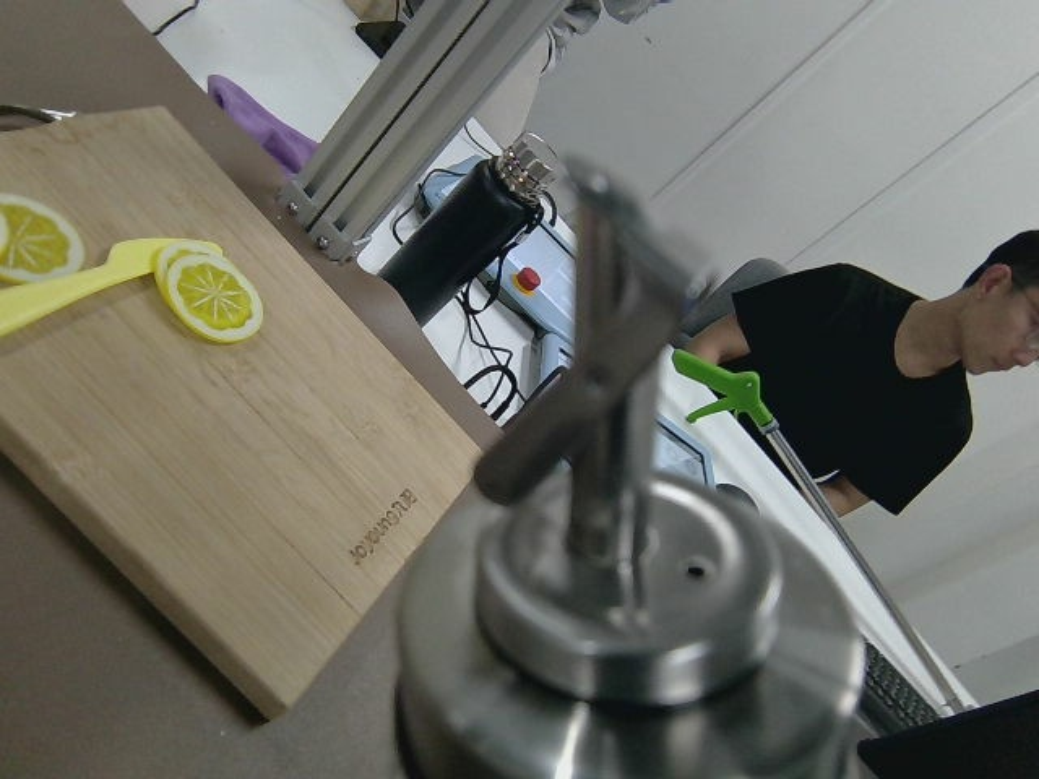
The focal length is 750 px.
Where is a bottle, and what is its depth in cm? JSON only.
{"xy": [495, 202], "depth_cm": 65.7}
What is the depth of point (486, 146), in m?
1.18
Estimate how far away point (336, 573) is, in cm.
39.2
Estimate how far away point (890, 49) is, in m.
1.99
